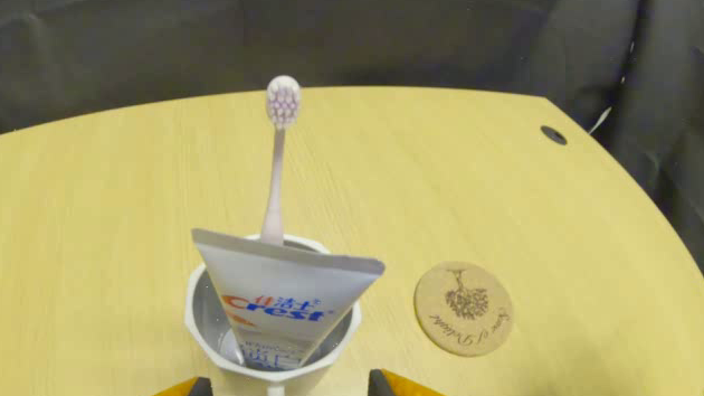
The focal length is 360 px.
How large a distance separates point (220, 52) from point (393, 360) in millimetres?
510

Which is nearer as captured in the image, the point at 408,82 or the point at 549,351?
the point at 549,351

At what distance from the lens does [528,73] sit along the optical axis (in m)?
0.70

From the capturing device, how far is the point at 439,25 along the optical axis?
54.8 cm

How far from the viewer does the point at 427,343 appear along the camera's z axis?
0.24 meters

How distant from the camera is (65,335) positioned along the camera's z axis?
17.8 cm

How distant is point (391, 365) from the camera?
227 millimetres

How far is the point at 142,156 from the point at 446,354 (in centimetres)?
37.0

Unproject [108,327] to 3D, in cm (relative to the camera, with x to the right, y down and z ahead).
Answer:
(-17.0, 10.4, 19.6)

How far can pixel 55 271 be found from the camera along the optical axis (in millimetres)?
214

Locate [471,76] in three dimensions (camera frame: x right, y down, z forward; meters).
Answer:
(0.249, -0.277, 0.661)

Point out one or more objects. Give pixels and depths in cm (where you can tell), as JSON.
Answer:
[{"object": "wooden desktop", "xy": [68, 283], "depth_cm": 21.1}, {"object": "pink toothbrush", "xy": [279, 149]}, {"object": "white toothpaste tube", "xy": [279, 294]}, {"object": "round cork coaster", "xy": [465, 308], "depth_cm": 27.0}, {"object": "white cup", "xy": [277, 385], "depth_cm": 13.8}]

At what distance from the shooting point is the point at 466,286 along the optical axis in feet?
0.94

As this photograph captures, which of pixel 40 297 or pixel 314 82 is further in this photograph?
pixel 314 82

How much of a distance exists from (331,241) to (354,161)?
12.7cm

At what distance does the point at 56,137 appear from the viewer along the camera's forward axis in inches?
13.50

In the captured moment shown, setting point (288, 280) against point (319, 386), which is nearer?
point (288, 280)

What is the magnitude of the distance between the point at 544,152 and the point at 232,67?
20.26 inches
